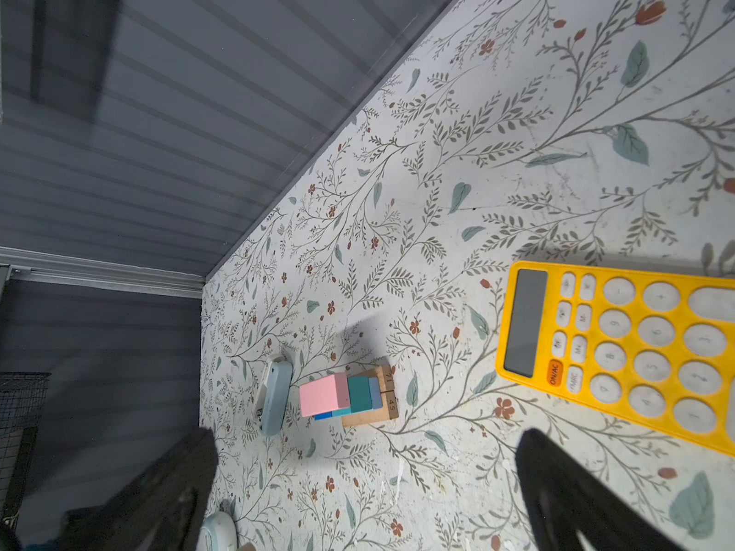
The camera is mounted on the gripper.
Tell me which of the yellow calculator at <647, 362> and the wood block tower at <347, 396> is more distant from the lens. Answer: The wood block tower
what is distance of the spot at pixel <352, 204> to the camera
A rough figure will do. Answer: 424 millimetres
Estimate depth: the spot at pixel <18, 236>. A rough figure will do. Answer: 593 millimetres
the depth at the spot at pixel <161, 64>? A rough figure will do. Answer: 375 millimetres
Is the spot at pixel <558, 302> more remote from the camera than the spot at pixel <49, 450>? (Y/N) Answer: N
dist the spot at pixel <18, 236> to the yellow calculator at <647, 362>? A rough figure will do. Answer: 944 millimetres
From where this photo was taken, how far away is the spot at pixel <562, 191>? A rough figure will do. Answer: 241 millimetres
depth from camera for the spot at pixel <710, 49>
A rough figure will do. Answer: 191 millimetres
